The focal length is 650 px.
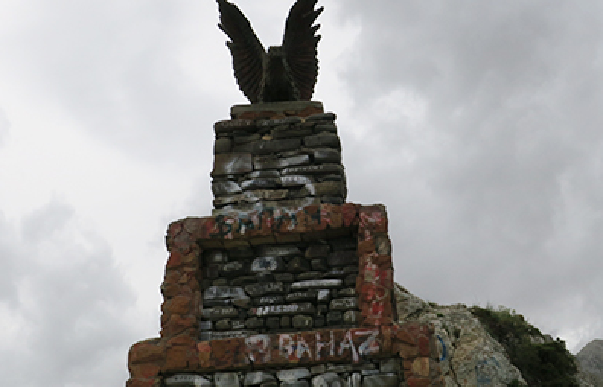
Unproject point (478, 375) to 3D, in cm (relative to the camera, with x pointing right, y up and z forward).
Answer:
(375, -385, 1324)

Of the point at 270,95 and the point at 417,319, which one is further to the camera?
the point at 417,319

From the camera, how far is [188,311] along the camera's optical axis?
771 cm

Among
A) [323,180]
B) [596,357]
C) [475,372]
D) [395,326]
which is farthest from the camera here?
[596,357]

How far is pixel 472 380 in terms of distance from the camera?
1310 cm

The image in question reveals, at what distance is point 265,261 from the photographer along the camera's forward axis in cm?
809

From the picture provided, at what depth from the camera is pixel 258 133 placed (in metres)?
9.19

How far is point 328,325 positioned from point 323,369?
2.12ft

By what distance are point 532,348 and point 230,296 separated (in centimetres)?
997

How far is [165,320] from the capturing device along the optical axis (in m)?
7.71

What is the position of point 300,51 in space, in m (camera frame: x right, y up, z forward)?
(0.00, 2.17, 10.16)

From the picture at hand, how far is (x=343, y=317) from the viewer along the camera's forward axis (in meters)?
7.57

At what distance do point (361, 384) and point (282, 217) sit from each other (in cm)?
228

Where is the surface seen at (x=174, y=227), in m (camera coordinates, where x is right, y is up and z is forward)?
(-1.59, -0.44, 8.26)

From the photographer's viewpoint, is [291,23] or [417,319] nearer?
[291,23]

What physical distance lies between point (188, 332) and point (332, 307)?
172 centimetres

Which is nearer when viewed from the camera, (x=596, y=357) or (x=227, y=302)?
(x=227, y=302)

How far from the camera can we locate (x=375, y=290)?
7.42 metres

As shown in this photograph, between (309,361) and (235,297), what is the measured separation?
1.37 meters

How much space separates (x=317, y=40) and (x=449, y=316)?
7879 mm

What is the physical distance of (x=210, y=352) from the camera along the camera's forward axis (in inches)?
286

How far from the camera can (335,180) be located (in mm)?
8588

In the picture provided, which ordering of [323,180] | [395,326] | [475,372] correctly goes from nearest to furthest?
[395,326] < [323,180] < [475,372]
